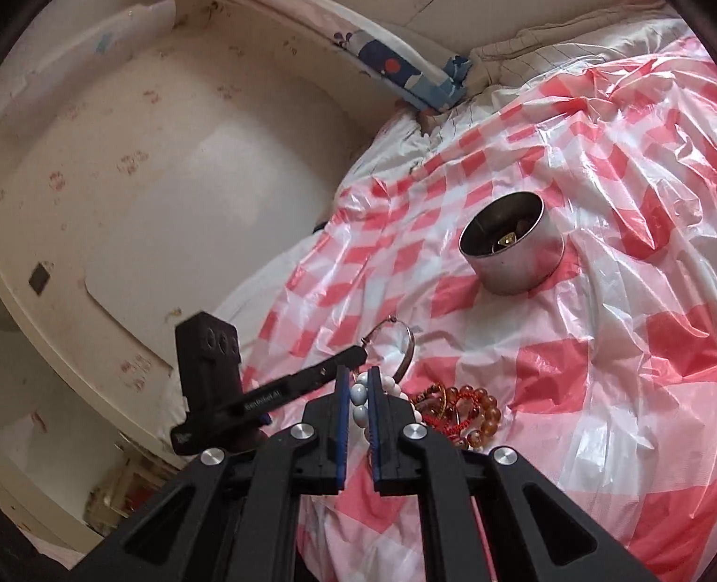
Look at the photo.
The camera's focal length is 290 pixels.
Is the surface at column 316, row 206 or is the surface at column 352, row 183 the farther one from the camera? Answer: The surface at column 316, row 206.
Which one is more distant from the lens: the surface at column 347, row 315 or the surface at column 417, row 377? Answer: The surface at column 347, row 315.
the depth at the surface at column 430, row 335? No need to be exact. Don't use digits. Answer: Twenty-eight centimetres.
Work out which of the surface at column 402, row 265 and the surface at column 320, row 179 is closer to the camera. Answer: The surface at column 402, row 265.
Please determine how far apart the surface at column 402, row 265 and the surface at column 320, row 179 are. No need to be exact. Don't use digits. Answer: Eighty-one centimetres.
